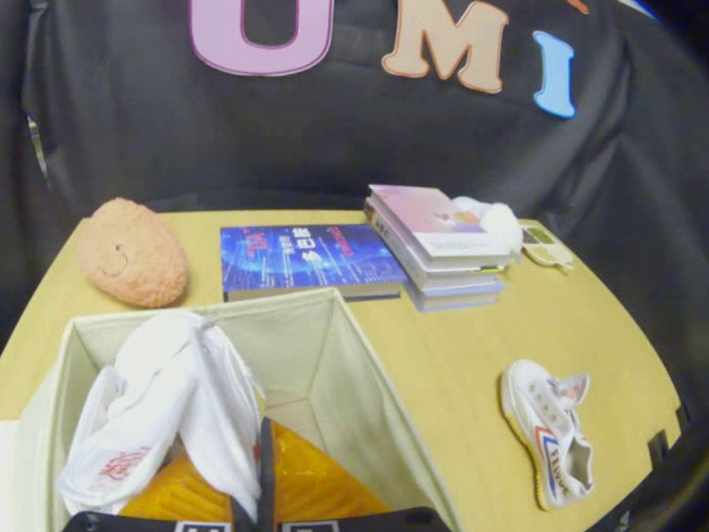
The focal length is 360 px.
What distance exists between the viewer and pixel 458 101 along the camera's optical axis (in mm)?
745

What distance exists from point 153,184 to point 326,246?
431 mm

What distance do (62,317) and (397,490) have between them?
486 millimetres

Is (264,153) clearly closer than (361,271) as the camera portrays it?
No

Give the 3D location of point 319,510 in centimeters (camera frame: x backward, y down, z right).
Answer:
(-7.5, 7.5, -0.4)

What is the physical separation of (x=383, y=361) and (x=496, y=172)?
2.367 feet

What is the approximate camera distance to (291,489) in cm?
8.5

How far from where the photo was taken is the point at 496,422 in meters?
0.36

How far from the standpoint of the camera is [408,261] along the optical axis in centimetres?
53.7

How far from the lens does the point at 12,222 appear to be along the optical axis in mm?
467

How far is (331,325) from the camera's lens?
27.6 cm

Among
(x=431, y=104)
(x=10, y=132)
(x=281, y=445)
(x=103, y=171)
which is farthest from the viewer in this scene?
(x=431, y=104)

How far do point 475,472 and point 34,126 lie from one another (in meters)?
0.97

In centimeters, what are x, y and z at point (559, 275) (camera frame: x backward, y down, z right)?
(-71.2, 1.5, 47.2)

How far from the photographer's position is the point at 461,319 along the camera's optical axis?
520 millimetres

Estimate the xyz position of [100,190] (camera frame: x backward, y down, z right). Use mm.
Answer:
(-614, -202, -533)

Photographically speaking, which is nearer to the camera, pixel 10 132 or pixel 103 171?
pixel 10 132

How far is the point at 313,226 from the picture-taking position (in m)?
0.58

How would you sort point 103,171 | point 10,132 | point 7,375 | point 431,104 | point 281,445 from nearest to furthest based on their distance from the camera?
point 281,445 → point 7,375 → point 10,132 → point 103,171 → point 431,104

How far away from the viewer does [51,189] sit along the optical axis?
1.832 ft

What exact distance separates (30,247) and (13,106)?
1.214ft

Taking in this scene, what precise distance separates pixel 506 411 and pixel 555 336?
22.4 centimetres

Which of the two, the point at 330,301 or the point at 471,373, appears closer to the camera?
the point at 330,301
